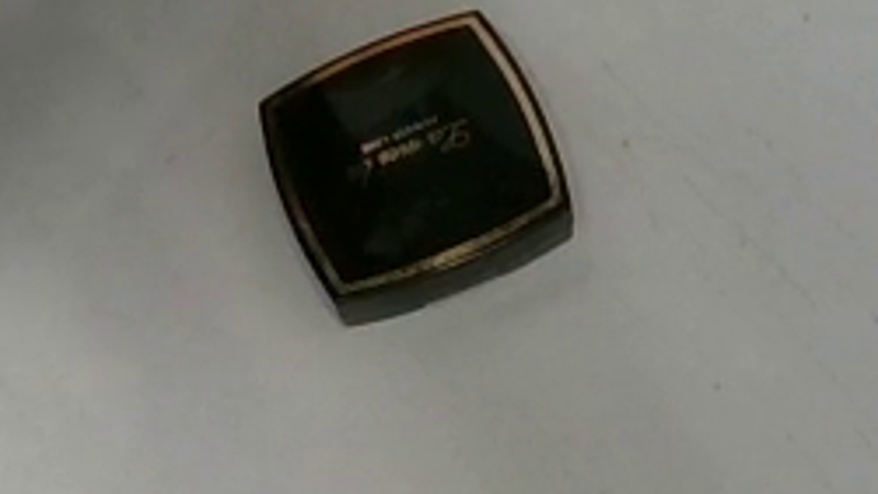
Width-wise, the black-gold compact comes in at 6.4 centimetres.
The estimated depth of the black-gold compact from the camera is 33.6 centimetres.
